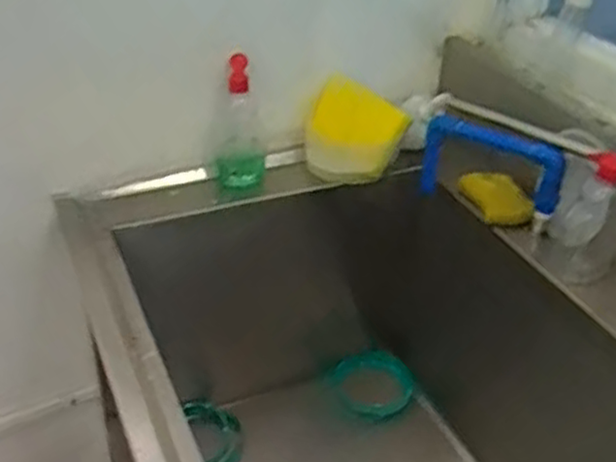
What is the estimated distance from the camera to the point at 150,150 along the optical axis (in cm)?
96.4

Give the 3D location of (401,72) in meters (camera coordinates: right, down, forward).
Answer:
(0.170, -0.291, 1.345)

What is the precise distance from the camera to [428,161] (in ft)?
3.200

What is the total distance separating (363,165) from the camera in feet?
3.517

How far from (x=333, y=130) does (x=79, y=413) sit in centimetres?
59.9

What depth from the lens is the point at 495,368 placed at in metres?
1.350

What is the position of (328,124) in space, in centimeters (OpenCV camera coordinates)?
(2.9, -15.0, 103.3)

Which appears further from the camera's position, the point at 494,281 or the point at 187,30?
the point at 494,281

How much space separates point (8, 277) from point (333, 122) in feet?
1.650

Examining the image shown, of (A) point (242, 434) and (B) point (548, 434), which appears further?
(B) point (548, 434)

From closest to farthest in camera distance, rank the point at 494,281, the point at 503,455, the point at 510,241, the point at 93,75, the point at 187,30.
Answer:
the point at 93,75
the point at 187,30
the point at 510,241
the point at 494,281
the point at 503,455

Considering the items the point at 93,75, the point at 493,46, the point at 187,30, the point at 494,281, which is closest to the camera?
the point at 93,75

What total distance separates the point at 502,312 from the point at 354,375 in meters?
0.284

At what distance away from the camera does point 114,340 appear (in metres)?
0.864

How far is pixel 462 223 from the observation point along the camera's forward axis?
3.840 feet

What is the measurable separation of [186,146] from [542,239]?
19.42 inches

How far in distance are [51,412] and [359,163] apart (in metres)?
0.605

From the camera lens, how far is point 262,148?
1034 millimetres

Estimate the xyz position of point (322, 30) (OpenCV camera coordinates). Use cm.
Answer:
(2.2, -30.4, 110.8)

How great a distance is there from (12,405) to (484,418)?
856mm

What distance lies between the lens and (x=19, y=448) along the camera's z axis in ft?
3.697

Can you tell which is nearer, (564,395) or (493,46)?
(493,46)

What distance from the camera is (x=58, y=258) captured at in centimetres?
95.4
